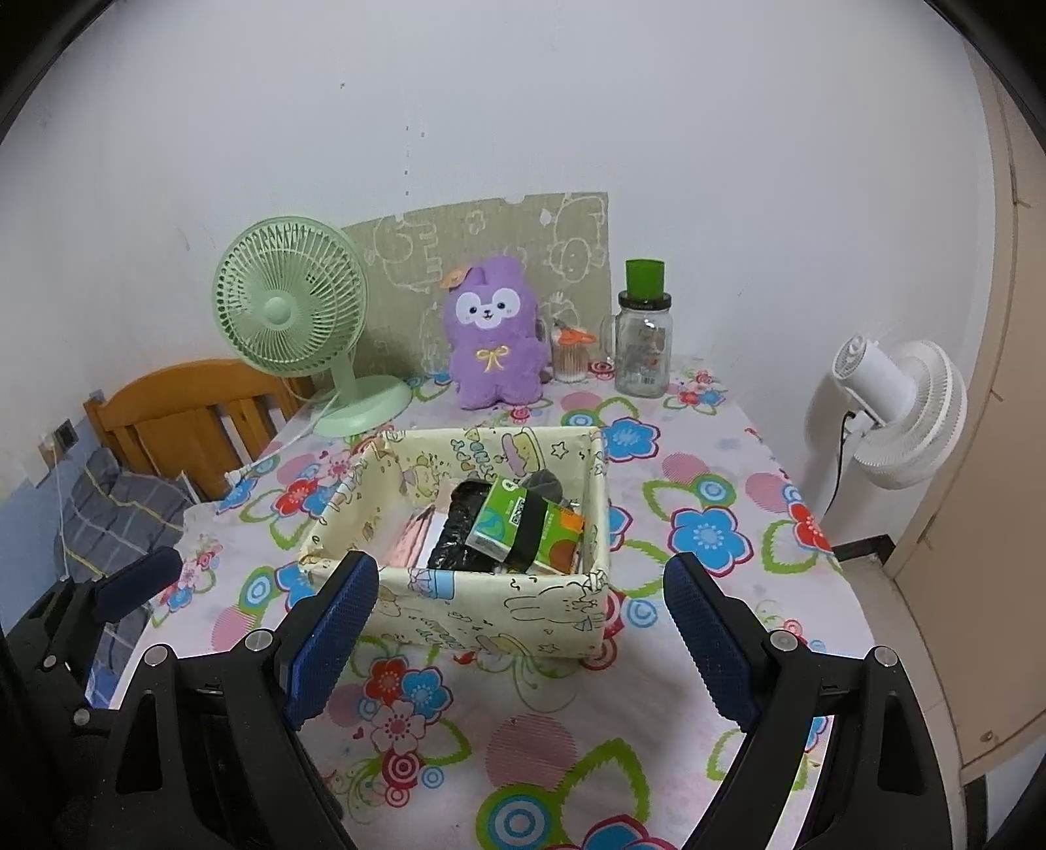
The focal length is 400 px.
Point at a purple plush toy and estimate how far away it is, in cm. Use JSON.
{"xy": [496, 333], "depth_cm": 53.3}
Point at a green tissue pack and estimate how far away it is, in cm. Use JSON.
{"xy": [516, 516], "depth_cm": 27.7}
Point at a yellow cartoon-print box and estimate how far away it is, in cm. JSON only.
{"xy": [496, 614], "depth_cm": 22.1}
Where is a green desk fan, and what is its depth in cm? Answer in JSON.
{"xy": [291, 314], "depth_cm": 40.4}
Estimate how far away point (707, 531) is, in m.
0.339
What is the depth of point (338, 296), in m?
0.420
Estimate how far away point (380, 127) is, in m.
0.450
